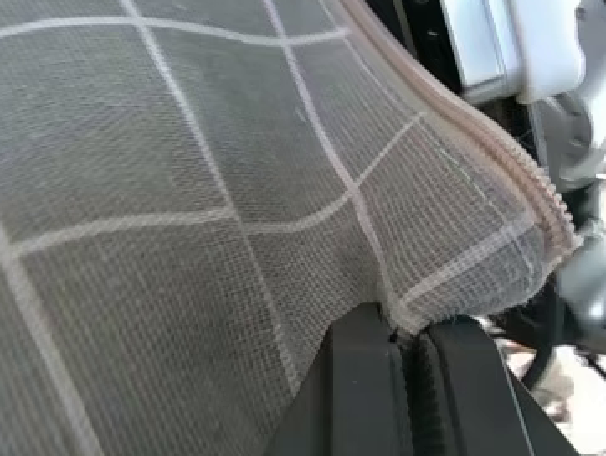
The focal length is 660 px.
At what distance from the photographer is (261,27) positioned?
134 mm

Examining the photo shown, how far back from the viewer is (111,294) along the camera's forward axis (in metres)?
0.09

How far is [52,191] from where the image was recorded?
99mm

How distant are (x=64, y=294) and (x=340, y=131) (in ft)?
0.18

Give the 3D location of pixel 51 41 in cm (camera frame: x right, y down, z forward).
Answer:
(-4.3, -3.2, 11.6)

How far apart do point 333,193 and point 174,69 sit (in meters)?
0.04

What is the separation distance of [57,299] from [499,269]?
6.0 cm

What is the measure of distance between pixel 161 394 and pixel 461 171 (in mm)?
52

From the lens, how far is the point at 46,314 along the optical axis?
89mm

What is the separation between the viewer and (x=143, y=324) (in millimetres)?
93

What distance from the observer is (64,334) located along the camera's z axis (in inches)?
3.49

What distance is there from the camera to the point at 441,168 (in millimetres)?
97

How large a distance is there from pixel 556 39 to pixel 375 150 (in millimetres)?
48

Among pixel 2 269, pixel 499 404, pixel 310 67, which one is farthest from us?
pixel 310 67

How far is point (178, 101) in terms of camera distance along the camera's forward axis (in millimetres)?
115

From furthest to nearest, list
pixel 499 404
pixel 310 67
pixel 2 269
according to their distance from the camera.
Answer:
pixel 310 67 > pixel 2 269 > pixel 499 404

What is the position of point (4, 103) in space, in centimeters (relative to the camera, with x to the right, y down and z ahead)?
(-4.7, -2.0, 10.8)

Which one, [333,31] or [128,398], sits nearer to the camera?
[128,398]

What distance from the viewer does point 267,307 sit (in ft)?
0.35

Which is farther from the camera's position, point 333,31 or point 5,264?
point 333,31

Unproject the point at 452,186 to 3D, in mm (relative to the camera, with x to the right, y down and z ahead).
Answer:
(21, -6, 93)

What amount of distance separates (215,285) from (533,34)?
0.08 m

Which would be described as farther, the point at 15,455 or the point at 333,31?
the point at 333,31
